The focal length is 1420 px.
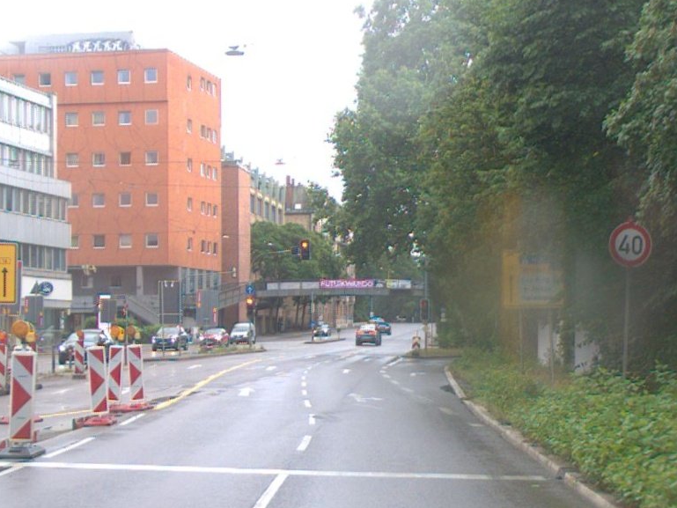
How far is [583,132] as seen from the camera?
25.6m

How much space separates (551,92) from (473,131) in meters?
17.5

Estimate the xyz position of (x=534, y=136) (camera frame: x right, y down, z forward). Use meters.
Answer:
(3.61, -2.05, 26.13)

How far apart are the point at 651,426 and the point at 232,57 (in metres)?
30.3

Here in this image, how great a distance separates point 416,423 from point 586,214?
5.16 meters

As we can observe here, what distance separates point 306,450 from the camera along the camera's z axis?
19.9m

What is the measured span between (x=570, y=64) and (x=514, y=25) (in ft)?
3.88

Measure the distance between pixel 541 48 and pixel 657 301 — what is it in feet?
15.2

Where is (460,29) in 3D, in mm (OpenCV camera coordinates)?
(3731, -6495, 43343)

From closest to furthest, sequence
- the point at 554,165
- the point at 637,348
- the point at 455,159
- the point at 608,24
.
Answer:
the point at 608,24
the point at 554,165
the point at 637,348
the point at 455,159

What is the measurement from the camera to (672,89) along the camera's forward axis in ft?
49.4

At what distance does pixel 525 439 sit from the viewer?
2187 cm

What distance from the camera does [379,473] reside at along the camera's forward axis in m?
16.6

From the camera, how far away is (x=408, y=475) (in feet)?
54.0

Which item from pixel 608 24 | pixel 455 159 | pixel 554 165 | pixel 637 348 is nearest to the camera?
pixel 608 24

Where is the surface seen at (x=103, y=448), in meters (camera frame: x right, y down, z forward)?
(-3.21, 2.53, 19.55)

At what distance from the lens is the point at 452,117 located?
40917mm

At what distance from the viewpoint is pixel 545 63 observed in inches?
996

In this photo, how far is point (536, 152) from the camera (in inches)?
1050

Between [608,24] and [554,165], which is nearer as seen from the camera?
[608,24]

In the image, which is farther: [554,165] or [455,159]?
[455,159]

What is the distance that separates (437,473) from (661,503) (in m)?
5.94
